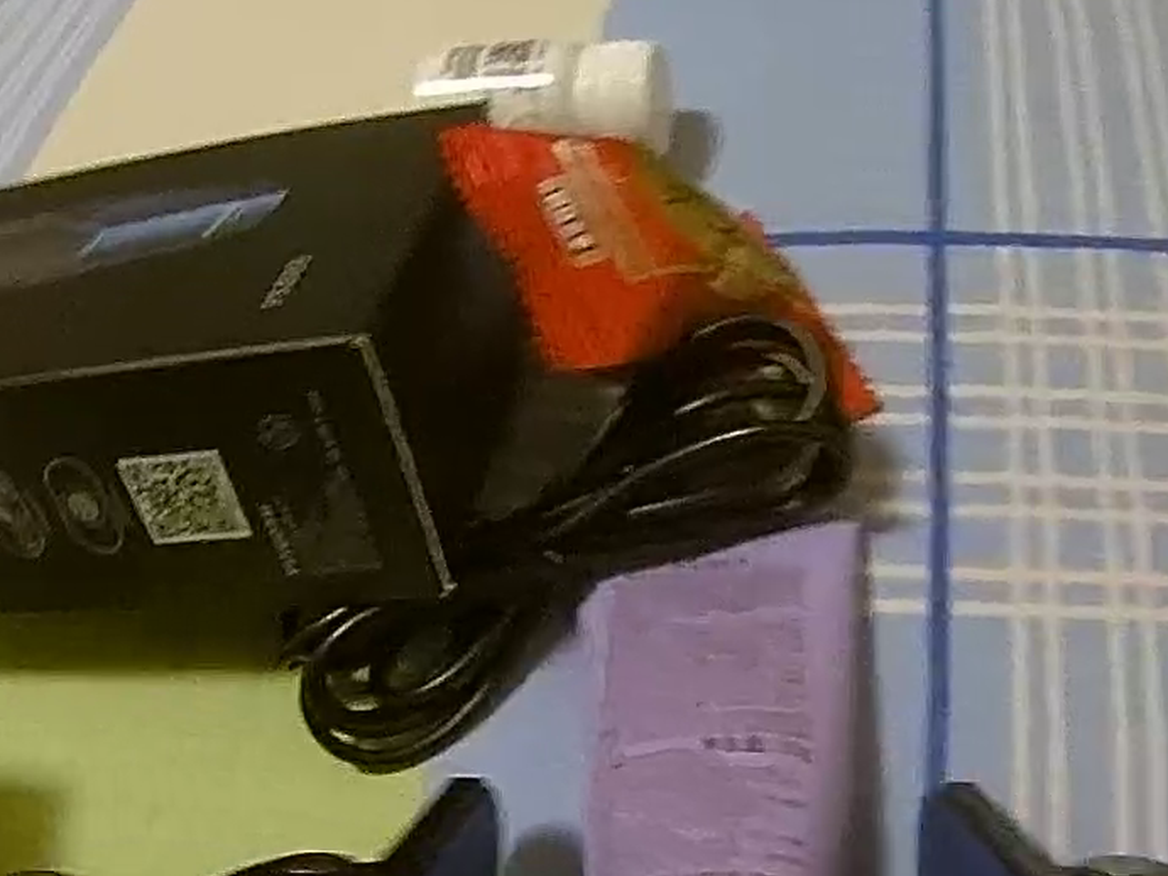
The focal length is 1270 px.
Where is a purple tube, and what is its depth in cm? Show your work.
Position in the image: (724, 660)
Edge pixels: (586, 836), (845, 840)
Size in the image = sqrt((845 - 586)^2 + (840 - 836)^2) = 259 px
Actual size: about 3.3 cm
Distance = focal length * actual size / size in the image = 1270 * 3.3 / 259 = 16.2 cm
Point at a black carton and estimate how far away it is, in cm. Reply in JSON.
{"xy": [225, 369], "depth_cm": 15.3}
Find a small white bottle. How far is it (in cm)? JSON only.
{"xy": [611, 87], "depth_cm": 22.7}
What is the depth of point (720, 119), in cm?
25.3
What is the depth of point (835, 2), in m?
0.27
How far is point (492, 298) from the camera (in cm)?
18.1
